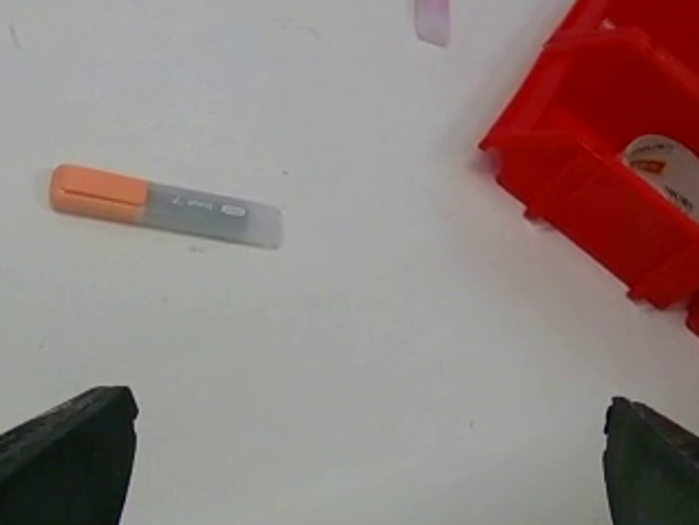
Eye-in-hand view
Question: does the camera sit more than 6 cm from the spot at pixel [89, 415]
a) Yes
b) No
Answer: a)

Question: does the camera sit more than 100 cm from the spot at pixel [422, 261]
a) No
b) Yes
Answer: a)

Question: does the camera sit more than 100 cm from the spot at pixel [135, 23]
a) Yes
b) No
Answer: b)

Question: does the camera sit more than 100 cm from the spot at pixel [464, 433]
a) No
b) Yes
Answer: a)

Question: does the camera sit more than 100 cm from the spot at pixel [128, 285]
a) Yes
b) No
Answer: b)

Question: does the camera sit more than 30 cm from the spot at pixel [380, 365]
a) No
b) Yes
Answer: b)

